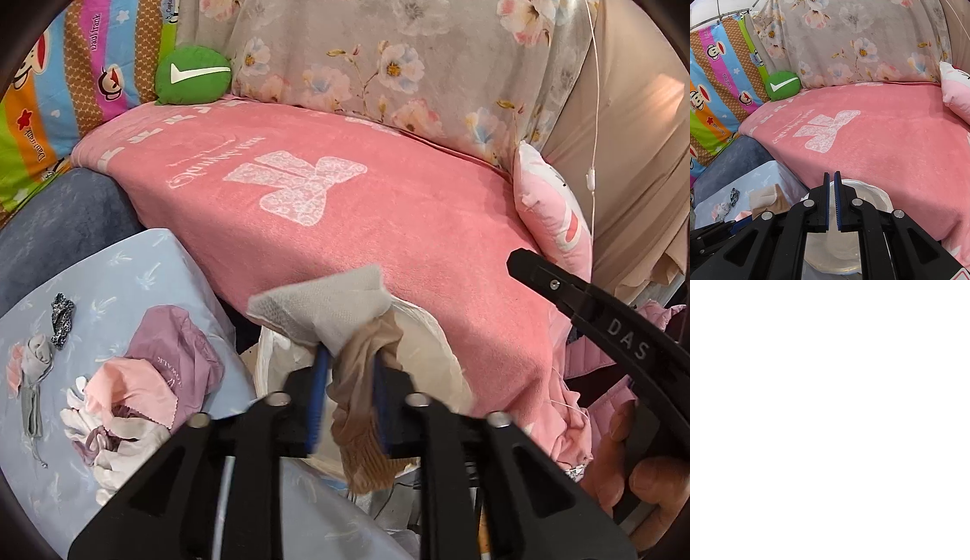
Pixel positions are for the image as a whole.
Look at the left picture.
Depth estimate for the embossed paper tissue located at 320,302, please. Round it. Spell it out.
Five inches
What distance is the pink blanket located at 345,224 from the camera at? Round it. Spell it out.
Sixteen inches
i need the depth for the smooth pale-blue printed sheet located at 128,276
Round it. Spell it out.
Twelve inches
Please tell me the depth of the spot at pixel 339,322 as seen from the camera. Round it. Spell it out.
Five inches
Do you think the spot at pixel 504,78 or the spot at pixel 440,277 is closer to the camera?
The spot at pixel 440,277
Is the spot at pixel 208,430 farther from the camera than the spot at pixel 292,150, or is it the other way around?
The spot at pixel 292,150
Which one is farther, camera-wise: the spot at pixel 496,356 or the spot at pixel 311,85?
The spot at pixel 311,85
